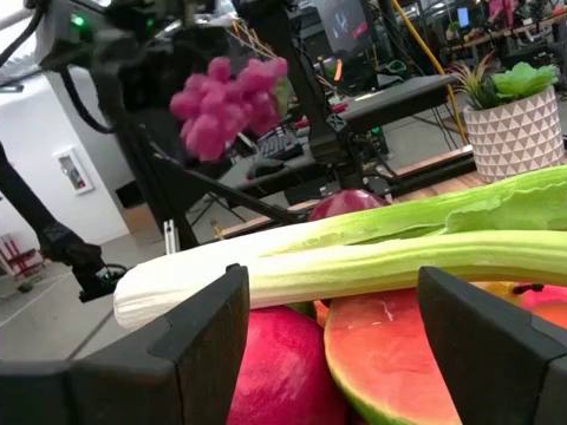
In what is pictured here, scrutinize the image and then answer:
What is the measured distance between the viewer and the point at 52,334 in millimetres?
3561

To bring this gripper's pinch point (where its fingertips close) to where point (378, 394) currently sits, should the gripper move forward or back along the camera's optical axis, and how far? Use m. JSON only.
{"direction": "forward", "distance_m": 0.028}

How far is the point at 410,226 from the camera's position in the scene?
17.5 centimetres

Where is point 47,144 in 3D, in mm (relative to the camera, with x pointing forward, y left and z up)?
(5350, 3199, 925)

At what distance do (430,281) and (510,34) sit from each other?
588.0cm

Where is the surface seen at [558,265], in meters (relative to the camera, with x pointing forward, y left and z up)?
(0.127, -0.096, -0.018)

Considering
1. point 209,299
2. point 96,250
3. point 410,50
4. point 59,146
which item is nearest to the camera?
point 209,299

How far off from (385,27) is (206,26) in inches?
51.16

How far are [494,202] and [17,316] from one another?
538.1cm

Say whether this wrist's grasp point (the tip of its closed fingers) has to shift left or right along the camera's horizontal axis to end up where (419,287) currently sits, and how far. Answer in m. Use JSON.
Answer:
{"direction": "right", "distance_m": 0.021}

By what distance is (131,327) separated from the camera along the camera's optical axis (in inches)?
8.73

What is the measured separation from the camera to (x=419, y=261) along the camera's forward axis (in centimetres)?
15.5

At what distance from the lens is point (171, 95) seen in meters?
0.379

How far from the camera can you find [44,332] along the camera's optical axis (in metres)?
3.661

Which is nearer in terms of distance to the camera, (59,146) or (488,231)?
(488,231)

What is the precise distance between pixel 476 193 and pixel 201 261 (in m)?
0.148

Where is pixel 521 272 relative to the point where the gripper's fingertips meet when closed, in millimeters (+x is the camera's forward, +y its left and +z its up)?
(27, -71, -3)

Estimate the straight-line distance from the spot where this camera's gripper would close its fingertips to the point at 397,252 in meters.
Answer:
0.062

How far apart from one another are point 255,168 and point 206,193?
38.8 centimetres

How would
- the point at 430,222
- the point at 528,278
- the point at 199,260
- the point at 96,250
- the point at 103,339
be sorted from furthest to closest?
the point at 103,339 > the point at 96,250 > the point at 199,260 > the point at 430,222 > the point at 528,278

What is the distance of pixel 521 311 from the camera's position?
0.237 feet

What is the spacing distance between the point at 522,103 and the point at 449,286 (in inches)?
22.84

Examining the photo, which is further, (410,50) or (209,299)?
(410,50)

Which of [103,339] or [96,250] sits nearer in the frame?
[96,250]

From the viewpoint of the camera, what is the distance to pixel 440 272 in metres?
0.098

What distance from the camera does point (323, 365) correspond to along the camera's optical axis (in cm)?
16.7

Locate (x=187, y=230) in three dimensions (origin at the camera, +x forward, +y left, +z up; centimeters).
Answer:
(81.9, 20.2, -3.9)
